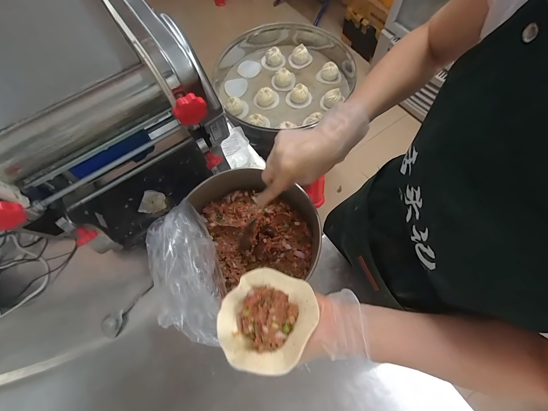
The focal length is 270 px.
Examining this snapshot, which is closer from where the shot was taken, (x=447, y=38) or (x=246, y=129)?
(x=447, y=38)

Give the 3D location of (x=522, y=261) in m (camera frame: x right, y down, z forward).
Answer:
(0.191, 0.043, 0.204)

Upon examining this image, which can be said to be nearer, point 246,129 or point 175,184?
point 175,184

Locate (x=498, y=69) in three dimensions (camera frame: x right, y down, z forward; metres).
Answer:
(0.183, -0.111, 0.217)

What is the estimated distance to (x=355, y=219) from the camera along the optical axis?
1.682ft

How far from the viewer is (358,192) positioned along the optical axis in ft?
2.29

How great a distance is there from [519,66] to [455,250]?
158 mm

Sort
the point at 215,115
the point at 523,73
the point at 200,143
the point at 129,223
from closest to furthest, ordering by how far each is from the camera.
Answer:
the point at 523,73
the point at 215,115
the point at 200,143
the point at 129,223

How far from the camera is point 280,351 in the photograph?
29.7cm

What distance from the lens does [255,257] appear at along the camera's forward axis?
1.650 ft

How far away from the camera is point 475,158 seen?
0.23m

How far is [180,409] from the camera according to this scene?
1.636ft

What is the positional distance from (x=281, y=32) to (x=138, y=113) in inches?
38.30

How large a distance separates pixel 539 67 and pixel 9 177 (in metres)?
0.57

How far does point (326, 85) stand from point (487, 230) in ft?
3.00

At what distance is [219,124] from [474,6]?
0.38 meters

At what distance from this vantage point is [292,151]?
34.8 cm

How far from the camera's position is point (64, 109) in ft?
1.18

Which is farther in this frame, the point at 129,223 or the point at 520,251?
the point at 129,223

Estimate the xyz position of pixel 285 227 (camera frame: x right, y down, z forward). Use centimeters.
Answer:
(2.1, 4.3, 51.0)

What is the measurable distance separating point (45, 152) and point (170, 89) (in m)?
0.19

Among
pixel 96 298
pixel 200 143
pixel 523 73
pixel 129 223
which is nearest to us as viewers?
pixel 523 73

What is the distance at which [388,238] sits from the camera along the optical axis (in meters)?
0.42
